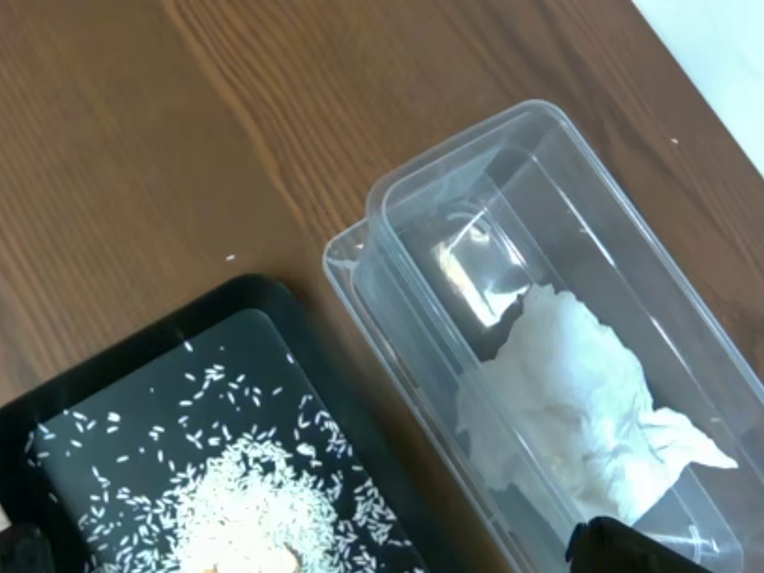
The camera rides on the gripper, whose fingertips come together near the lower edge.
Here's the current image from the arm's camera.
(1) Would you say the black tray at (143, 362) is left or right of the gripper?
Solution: Left.
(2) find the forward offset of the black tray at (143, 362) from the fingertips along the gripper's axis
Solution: 10.1 in ahead.
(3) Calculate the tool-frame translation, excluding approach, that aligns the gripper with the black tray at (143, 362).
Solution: It's 4.0 in left and 4.1 in down in the gripper's frame.
